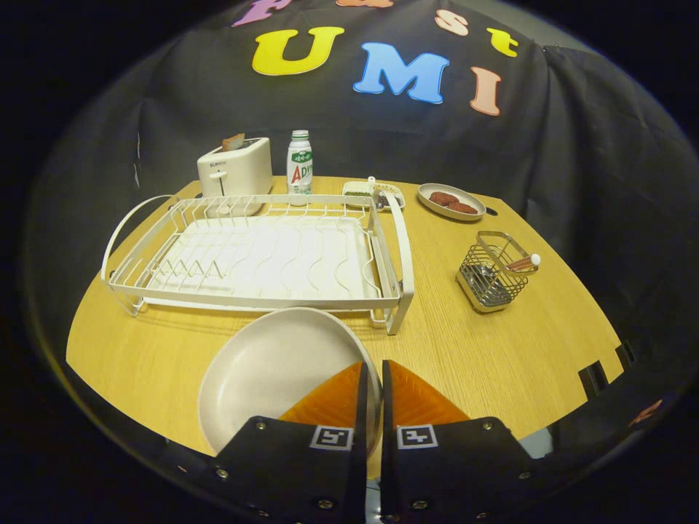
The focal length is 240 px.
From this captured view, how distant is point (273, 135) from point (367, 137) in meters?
0.350

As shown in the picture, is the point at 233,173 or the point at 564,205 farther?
the point at 564,205

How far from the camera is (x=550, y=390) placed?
0.599 ft

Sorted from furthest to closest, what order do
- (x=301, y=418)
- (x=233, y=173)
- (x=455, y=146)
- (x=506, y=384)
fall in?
(x=455, y=146)
(x=233, y=173)
(x=506, y=384)
(x=301, y=418)

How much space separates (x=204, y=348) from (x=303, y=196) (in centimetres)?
31.9

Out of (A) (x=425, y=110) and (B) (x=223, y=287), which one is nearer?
(B) (x=223, y=287)

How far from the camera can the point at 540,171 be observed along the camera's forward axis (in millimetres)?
780

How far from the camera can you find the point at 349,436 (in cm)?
5.9

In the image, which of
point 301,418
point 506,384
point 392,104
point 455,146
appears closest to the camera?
point 301,418

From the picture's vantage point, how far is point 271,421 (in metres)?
0.066

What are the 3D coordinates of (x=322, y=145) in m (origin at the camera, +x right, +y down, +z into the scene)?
(-0.111, -0.498, 0.789)

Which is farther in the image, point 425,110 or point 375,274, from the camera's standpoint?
point 425,110

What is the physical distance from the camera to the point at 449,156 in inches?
32.83

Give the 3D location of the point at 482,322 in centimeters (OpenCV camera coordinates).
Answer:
(18.8, 10.0, 29.3)

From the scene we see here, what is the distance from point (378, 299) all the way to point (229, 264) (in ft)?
0.820

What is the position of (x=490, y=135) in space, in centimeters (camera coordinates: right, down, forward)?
(58.1, -64.8, 75.8)

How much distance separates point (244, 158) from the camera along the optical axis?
0.387 metres

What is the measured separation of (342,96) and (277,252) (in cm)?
73.5

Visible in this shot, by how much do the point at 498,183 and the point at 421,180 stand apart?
0.394 meters

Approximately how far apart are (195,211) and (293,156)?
272 millimetres

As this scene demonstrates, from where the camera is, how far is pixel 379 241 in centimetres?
33.1

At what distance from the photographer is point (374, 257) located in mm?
387

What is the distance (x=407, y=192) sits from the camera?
2.215 ft
